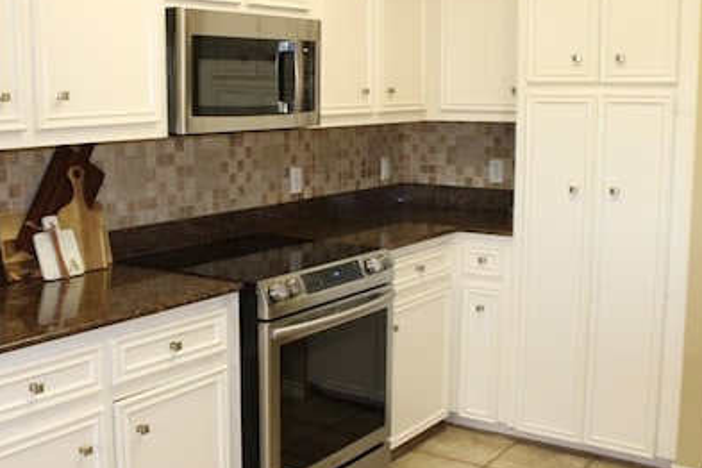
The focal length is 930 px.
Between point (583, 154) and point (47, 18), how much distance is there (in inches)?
88.0

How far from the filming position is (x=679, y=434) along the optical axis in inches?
149

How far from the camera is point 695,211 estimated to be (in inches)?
143

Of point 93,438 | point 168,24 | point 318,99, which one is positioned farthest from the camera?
point 318,99

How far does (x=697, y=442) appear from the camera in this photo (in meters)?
3.76

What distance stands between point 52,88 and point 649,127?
229 cm

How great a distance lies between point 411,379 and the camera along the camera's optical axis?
13.0 ft

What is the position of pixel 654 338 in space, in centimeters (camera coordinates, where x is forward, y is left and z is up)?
(380, -120, -41)

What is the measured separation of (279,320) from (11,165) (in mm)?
992

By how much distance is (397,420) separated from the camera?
12.7ft

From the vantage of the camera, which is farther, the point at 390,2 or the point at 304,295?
the point at 390,2

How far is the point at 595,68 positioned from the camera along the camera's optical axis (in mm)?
3774

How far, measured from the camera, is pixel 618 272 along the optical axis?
3836mm

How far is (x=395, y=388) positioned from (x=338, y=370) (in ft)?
1.96

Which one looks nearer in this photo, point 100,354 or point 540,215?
point 100,354

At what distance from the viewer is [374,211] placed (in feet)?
15.1

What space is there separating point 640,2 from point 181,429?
2377mm

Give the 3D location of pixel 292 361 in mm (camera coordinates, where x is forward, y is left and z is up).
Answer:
(3050, 195, -420)

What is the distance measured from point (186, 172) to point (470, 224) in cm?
138

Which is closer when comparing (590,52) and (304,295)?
(304,295)

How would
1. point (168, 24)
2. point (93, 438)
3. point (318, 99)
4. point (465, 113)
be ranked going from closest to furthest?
point (93, 438) → point (168, 24) → point (318, 99) → point (465, 113)

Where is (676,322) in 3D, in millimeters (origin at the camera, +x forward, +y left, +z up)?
(3749, -1263, -344)

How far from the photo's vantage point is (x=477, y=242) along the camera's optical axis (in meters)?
4.15
